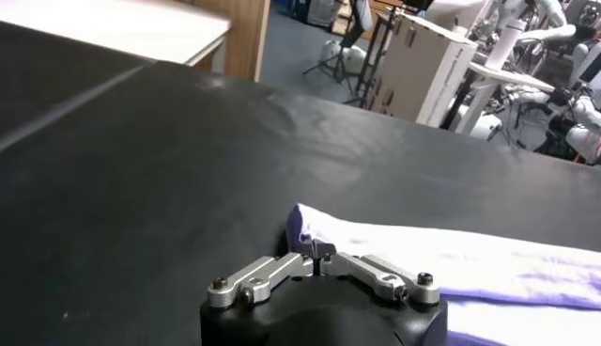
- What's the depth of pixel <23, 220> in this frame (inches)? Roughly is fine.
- 9in.
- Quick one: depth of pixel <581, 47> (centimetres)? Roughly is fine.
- 177cm.
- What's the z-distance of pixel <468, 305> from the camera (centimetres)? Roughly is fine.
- 27cm.
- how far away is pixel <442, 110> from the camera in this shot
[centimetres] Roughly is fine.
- 130cm.
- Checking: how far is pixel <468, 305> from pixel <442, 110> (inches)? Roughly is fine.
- 47in.
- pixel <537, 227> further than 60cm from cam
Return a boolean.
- False
